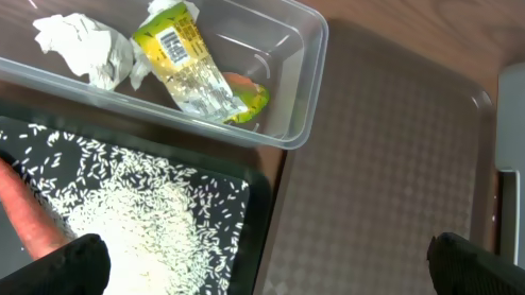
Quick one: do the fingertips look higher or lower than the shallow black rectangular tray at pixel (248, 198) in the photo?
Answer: lower
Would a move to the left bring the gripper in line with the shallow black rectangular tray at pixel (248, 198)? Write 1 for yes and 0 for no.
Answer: 1
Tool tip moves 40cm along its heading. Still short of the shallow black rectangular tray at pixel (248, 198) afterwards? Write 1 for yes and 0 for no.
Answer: 0
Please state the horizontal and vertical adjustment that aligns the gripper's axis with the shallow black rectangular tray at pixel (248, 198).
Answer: left 2.0cm / down 15.5cm
